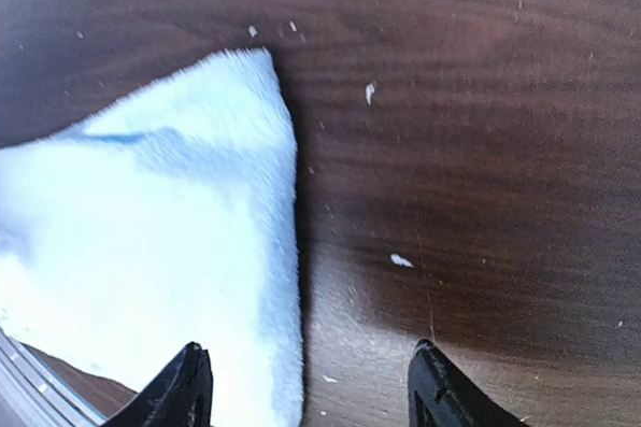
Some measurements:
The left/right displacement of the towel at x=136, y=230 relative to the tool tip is 87 mm to the left.
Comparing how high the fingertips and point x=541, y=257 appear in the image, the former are lower.
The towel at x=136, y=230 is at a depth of 172 mm.
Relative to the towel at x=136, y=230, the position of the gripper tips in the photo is lower.
